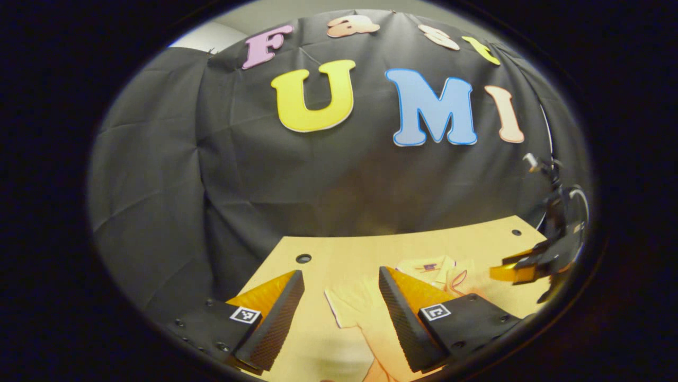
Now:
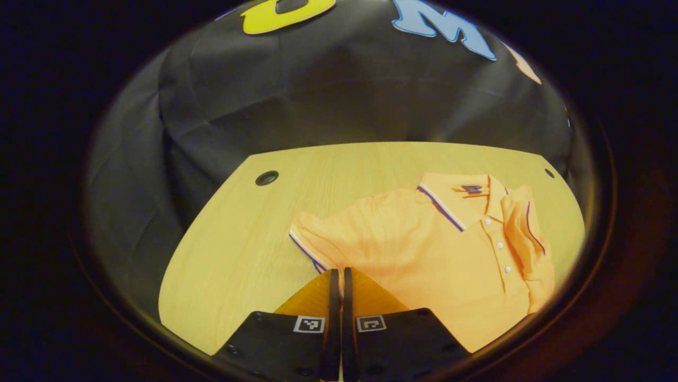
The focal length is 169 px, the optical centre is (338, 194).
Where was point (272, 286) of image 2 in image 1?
[320, 316]
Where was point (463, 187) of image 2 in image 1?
[423, 266]
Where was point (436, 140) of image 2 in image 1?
[416, 230]
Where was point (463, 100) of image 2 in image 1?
[438, 197]
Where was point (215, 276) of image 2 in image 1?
hidden
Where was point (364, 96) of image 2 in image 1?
[368, 205]
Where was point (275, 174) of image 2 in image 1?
[309, 256]
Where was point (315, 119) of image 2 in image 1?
[335, 218]
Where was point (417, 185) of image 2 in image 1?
[395, 267]
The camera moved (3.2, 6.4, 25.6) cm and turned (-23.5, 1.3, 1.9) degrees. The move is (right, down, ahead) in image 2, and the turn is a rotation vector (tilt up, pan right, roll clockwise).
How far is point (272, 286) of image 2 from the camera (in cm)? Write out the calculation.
Same point in image 1: (320, 316)
Lens distortion: too large to triangulate
Depth by eye: about 15.7 cm
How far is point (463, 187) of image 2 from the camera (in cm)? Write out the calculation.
Same point in image 1: (423, 266)
Lens distortion: too large to triangulate
Depth by eye: about 24.8 cm
